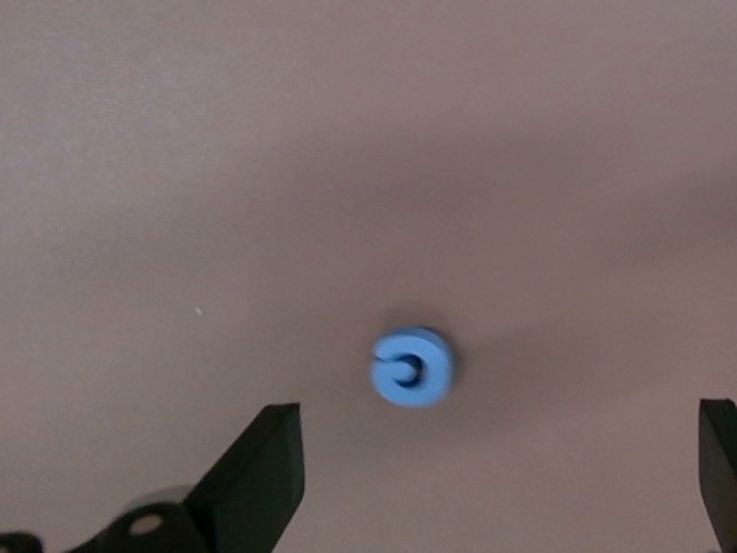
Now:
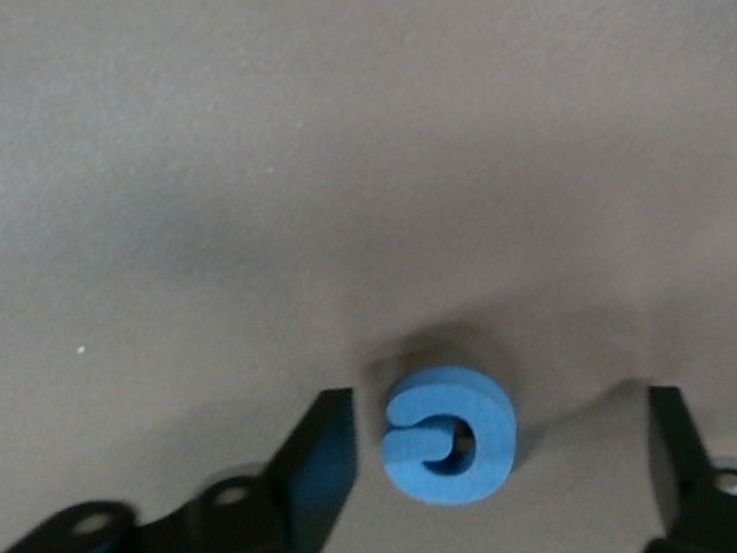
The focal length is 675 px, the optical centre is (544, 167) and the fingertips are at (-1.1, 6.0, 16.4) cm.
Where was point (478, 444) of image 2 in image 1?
[430, 372]
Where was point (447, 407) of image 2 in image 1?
[413, 351]
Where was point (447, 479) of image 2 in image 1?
[412, 391]
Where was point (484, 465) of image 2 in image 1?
[433, 384]
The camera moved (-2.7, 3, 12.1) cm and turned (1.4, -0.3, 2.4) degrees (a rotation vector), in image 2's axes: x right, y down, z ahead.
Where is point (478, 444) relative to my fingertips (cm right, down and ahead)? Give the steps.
Match in image 1: (430, 372)
Lens distortion: small
With the camera's turn undone = (430, 372) rotated by (-1.4, 0.3, -2.4) degrees = (442, 395)
Parallax in y = 395 - 444 = -49 px
Pixels from centre = 395 - 167 = 228 px
Depth = (focal length * move down - pixels from centre * move ahead) / parallax = (675 * 3 - 228 * 12.1) / (-49) = (2025 - 2758.8) / (-49) = -733.8 / (-49) = 15.0 cm
Right of the camera = (x - centre x) * depth / focal length = (478 - 544) * 15.0 / 675 = -1.5 cm
Down from the camera = (y - centre y) * depth / focal length = (444 - 167) * 15.0 / 675 = 6.2 cm
Offset = (right, down, depth) - fingertips = (-1.5, 6.2, 15.0) - (-1.1, 6.0, 16.4) = (-0.4, 0.2, -1.4) cm
Between the fingers? yes
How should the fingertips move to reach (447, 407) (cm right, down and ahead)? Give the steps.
Match in image 1: (413, 351)
Lens distortion: small
With the camera's turn undone = (413, 351) rotated by (-1.4, 0.3, -2.4) degrees = (424, 374)
Parallax in y = 374 - 407 = -33 px
Pixels from centre = 374 - 167 = 207 px
Depth = (focal length * move down - pixels from centre * move ahead) / parallax = (675 * 3 - 207 * 12.1) / (-33) = (2025 - 2504.7) / (-33) = -479.7 / (-33) = 14.5 cm
Right of the camera = (x - centre x) * depth / focal length = (447 - 544) * 14.5 / 675 = -2.1 cm
Down from the camera = (y - centre y) * depth / focal length = (407 - 167) * 14.5 / 675 = 5.2 cm
Offset = (right, down, depth) - fingertips = (-2.1, 5.2, 14.5) - (-1.1, 6.0, 16.4) = (-1.0, -0.8, -1.9) cm
Between the fingers? maybe
